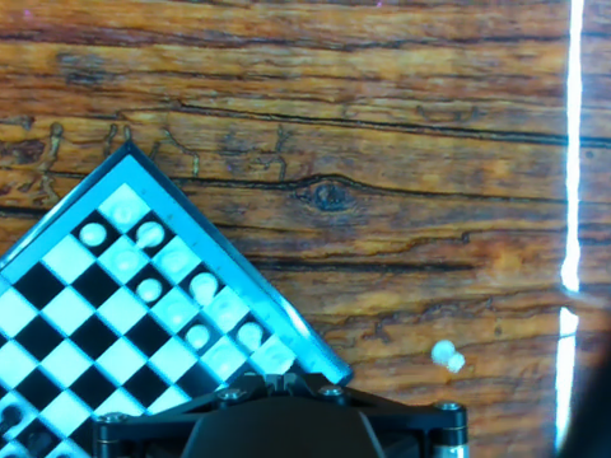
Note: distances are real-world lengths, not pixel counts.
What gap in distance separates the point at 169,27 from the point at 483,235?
253 mm

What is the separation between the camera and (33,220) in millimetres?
353

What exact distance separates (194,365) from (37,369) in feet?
0.310

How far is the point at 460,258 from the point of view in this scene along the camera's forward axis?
41.0cm

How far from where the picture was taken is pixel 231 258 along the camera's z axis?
0.363m

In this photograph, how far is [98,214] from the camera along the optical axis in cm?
34.4

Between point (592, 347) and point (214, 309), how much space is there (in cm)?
28.4

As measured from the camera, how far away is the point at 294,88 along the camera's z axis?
1.234 feet

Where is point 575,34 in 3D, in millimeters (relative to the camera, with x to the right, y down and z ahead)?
(187, -134, 409)

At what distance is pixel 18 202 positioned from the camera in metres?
0.350

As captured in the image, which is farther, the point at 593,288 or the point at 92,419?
the point at 593,288

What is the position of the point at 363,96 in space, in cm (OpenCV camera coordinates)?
(3.8, -8.8, 38.6)

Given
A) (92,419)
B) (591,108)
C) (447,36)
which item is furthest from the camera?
(591,108)

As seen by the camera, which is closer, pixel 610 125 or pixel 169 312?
pixel 169 312

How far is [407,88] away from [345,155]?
0.062 meters

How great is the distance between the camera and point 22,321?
13.47 inches

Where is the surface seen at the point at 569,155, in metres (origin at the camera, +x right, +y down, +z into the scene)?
(0.187, -0.052, 0.417)

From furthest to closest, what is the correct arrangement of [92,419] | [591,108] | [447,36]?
[591,108], [447,36], [92,419]

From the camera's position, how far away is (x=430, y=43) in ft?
1.277

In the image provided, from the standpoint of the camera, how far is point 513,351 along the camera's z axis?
0.425m

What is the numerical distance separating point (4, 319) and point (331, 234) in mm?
211

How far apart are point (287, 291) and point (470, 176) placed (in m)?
0.151
